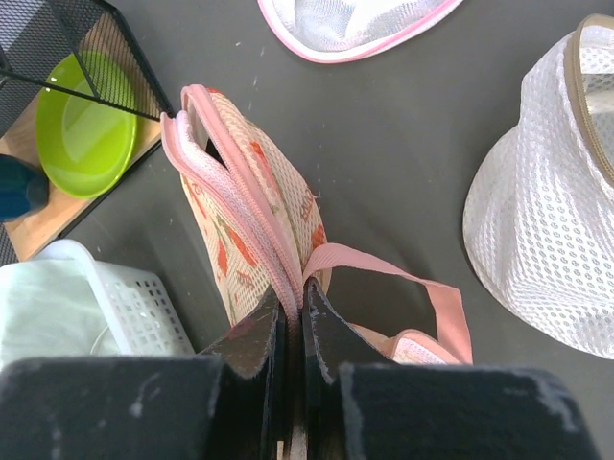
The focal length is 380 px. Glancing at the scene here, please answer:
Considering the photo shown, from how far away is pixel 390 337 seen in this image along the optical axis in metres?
0.307

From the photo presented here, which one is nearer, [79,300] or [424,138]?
[424,138]

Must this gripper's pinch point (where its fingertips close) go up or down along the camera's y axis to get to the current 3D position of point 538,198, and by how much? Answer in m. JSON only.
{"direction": "up", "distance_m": 0.037}

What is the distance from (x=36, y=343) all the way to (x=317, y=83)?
30.9 cm

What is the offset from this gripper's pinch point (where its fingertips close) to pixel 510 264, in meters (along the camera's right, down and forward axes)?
(0.123, -0.002, 0.069)

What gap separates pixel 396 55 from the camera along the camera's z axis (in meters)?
0.299

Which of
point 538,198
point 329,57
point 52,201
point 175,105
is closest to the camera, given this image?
point 538,198

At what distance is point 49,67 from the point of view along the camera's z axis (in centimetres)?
43.4

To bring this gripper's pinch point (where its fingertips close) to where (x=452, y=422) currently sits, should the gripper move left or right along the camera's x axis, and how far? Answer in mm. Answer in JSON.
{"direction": "right", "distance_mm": 16}

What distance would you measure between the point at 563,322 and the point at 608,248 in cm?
6.2

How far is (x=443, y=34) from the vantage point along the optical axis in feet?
0.933

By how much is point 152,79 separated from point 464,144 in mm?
314

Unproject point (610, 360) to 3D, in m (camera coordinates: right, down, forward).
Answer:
(0.206, 0.087, 0.252)

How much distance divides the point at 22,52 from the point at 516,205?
56.5 cm

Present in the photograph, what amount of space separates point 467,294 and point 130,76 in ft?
1.238

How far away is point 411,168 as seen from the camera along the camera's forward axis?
0.977ft

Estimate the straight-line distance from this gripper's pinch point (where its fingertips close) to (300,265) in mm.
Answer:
20

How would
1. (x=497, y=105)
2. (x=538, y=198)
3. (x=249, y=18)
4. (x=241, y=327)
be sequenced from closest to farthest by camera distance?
(x=241, y=327)
(x=538, y=198)
(x=497, y=105)
(x=249, y=18)

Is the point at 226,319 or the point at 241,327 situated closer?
the point at 241,327

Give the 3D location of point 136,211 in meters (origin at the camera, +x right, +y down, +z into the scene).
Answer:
(-0.187, -0.024, 0.410)

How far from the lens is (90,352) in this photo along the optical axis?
1.036 ft

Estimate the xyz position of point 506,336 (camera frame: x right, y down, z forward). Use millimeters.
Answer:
(147, 77, 276)

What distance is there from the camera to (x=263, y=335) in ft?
0.289

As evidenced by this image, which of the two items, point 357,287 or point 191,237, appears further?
point 191,237

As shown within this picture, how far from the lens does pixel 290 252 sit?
0.406 ft

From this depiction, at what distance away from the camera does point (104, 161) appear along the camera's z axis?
0.397 m

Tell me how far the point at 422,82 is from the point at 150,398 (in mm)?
309
